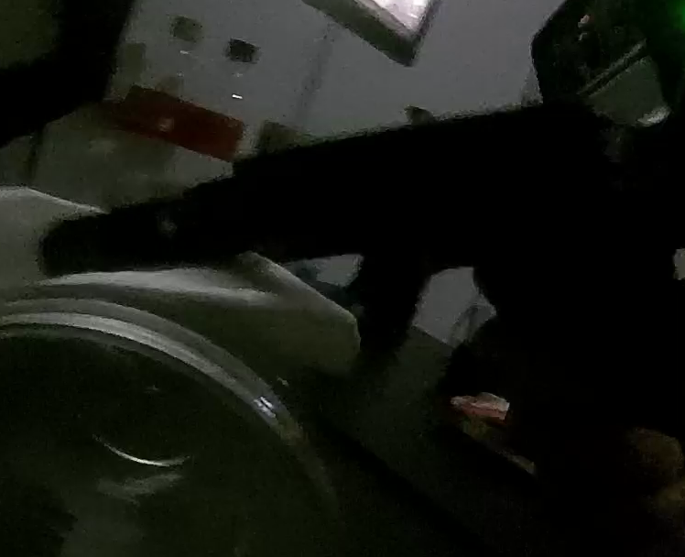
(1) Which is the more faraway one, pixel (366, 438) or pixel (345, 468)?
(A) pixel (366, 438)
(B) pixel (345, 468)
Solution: A
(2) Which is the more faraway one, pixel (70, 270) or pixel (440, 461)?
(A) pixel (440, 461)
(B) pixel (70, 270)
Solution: A
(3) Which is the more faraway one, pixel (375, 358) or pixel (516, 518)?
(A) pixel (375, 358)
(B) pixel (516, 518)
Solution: A
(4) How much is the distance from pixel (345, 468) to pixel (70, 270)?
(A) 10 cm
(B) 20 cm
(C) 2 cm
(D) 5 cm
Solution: B
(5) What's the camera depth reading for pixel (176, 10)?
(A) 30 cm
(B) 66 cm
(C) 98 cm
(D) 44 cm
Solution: B
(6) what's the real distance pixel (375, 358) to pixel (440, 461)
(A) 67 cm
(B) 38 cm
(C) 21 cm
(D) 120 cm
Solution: C
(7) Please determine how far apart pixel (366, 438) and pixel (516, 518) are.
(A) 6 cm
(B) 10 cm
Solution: B
